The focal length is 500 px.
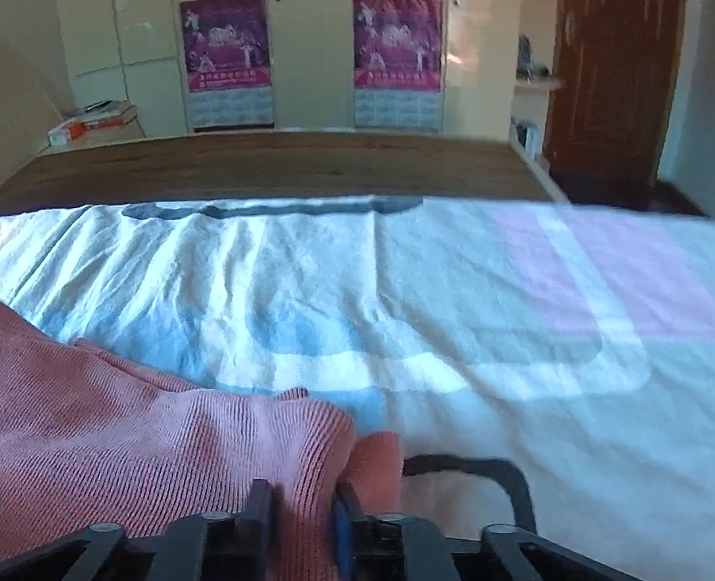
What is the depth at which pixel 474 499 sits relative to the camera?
18.1cm

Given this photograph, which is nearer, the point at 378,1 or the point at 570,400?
the point at 570,400

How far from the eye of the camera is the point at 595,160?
2807 mm

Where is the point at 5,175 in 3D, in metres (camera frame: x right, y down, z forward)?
(-1.344, -0.511, 1.594)

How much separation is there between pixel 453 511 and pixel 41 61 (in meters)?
2.45

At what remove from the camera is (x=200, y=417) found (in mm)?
161

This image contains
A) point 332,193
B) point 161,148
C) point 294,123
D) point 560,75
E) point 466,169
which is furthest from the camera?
point 560,75

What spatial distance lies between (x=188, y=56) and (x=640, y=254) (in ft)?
7.35

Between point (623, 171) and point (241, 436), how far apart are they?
3.31 metres

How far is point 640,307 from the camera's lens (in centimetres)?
28.7

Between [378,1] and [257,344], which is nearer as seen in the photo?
[257,344]

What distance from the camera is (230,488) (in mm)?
138

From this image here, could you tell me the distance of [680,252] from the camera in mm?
350

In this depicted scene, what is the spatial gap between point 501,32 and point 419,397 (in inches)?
90.40

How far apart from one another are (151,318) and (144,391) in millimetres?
103

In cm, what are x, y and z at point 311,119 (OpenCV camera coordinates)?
(-19.5, -80.2, 225.5)

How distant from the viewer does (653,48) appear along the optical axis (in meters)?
2.40

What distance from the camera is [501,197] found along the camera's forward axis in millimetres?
1337

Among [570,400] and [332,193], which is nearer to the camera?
[570,400]

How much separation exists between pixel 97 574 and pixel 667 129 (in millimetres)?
3481

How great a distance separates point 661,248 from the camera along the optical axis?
1.155 ft

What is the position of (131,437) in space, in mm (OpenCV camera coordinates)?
(-77, 49, 155)

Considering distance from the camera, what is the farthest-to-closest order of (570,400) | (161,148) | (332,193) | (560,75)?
1. (560,75)
2. (161,148)
3. (332,193)
4. (570,400)
